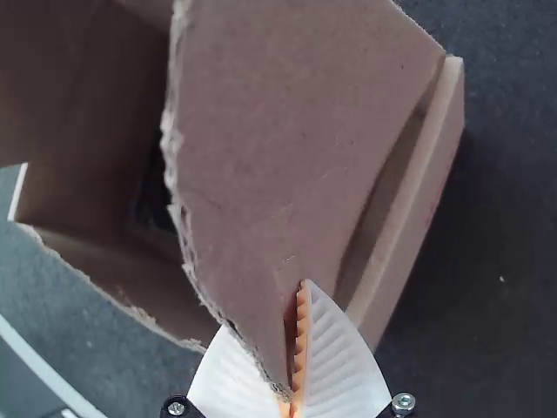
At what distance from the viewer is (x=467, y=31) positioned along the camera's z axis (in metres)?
0.210

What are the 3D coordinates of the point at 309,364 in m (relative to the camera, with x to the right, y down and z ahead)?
(0.006, 0.035, 0.113)

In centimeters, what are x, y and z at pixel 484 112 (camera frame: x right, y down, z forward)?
(9.7, -5.2, 21.1)

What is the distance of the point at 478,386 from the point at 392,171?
0.468 ft

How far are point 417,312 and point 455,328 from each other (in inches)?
0.88

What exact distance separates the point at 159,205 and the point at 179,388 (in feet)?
0.388

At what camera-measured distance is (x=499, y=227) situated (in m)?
0.212

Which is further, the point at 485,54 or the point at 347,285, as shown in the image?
the point at 485,54

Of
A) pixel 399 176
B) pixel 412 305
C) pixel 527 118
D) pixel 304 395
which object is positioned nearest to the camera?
pixel 304 395

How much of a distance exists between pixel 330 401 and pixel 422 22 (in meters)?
0.194

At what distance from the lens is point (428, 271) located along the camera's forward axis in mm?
228

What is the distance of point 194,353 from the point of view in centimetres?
27.9

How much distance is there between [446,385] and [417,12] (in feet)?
0.644

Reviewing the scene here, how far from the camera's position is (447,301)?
0.225 meters

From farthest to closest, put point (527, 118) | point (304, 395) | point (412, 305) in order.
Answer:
point (412, 305) → point (527, 118) → point (304, 395)

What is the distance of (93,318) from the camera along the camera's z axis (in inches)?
12.49

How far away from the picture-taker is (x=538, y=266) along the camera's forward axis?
0.204 metres

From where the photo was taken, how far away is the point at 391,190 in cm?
14.8

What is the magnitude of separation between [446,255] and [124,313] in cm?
20.6

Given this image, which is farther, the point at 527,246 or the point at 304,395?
the point at 527,246

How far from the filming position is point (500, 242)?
21.2cm

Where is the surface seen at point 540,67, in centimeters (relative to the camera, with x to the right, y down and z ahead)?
(12.8, -7.6, 19.5)

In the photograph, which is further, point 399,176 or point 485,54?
point 485,54
